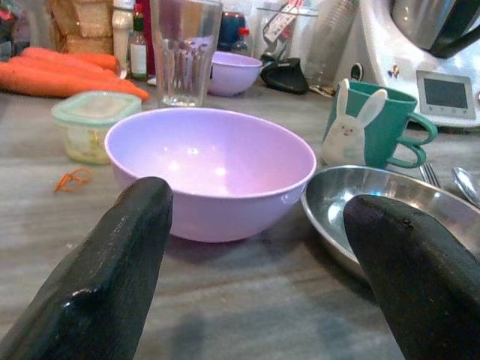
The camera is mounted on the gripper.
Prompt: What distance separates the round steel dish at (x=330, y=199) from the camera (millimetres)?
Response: 254 mm.

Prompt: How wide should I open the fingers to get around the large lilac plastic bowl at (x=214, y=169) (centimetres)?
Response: 12.0 cm.

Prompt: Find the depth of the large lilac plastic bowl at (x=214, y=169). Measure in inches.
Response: 10.3 in.

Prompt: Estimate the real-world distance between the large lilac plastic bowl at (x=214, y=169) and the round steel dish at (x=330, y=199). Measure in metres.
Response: 0.101 m.

